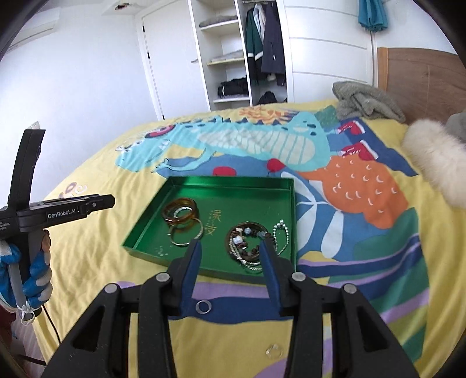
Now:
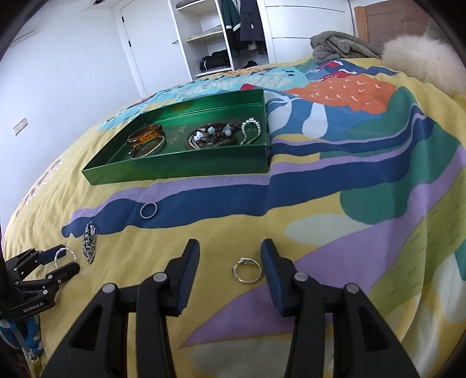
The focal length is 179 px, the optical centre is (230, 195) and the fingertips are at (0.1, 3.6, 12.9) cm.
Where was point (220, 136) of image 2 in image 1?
[257, 249]
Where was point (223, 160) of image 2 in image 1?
[260, 276]
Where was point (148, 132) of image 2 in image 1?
[185, 213]
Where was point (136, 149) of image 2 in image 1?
[174, 227]
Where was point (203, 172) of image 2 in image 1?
[243, 280]
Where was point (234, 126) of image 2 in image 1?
[268, 233]
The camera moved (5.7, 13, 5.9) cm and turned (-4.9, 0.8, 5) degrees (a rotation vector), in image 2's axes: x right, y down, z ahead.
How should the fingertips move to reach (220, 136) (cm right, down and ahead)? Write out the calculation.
In image 1: (257, 249)
Lens distortion: small
Without the rotation = (257, 249) rotated by (4.9, -0.8, -5) degrees = (258, 230)
Parallax in y = 230 - 136 = 94 px
Pixels from centre = 230 - 195 = 35 px
Depth = (focal length * move down - pixels from centre * move ahead) / parallax = (179 * 13 - 35 * 5.9) / 94 = (2327 - 206.5) / 94 = 2120.5 / 94 = 22.6 cm
Right of the camera ≈ -1.4 cm
Down from the camera ≈ -7.7 cm
From the fingertips = (right, down, depth) - fingertips = (-1.4, -7.7, 22.6) - (0.1, 3.6, 12.9) = (-1.5, -11.3, 9.7) cm
Between the fingers? no
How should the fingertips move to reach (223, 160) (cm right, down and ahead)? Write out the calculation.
In image 1: (260, 276)
Lens distortion: too large to triangulate
Depth ≈ 17.5 cm
Right of the camera = (x - centre x) * depth / focal length = (223 - 230) * 17.5 / 179 = -0.7 cm
Down from the camera = (y - centre y) * depth / focal length = (160 - 195) * 17.5 / 179 = -3.4 cm
From the fingertips = (right, down, depth) - fingertips = (-0.7, -3.4, 17.5) - (0.1, 3.6, 12.9) = (-0.8, -7.0, 4.6) cm
Between the fingers? no
